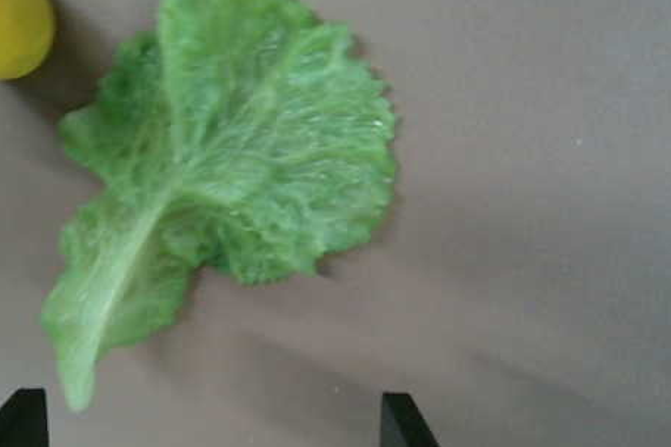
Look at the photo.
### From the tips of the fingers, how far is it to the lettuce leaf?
Approximately 8 centimeters

